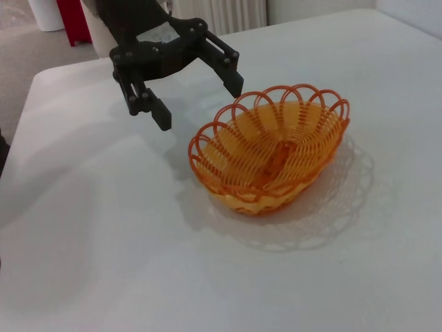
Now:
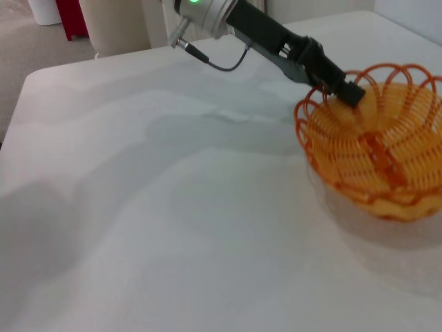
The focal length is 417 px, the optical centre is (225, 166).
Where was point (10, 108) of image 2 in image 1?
[14, 114]
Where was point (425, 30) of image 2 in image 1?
[426, 24]
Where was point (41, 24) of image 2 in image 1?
[44, 30]
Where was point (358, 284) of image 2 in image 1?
[364, 263]
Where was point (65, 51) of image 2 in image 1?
[68, 57]
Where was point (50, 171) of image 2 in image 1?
[60, 164]
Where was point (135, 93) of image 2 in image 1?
hidden
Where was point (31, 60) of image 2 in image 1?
[35, 66]
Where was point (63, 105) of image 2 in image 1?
[70, 102]
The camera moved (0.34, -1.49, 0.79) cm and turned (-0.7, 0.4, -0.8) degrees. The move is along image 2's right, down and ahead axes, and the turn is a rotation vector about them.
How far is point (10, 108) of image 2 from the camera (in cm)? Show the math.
In image 1: (14, 114)
Lens distortion: small
Without the rotation = (14, 114) rotated by (0.7, -0.4, 0.8) degrees = (11, 106)
Parallax in y = 106 - 108 = -2 px, too small to triangulate
Estimated depth ~ 214.1 cm
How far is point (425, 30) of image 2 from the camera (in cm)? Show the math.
In image 1: (426, 24)
Lens distortion: small
Without the rotation = (426, 24) rotated by (0.7, -0.4, 0.8) degrees = (425, 22)
Parallax in y = 22 - 30 = -8 px, too small to triangulate
Estimated depth ~ 63.0 cm
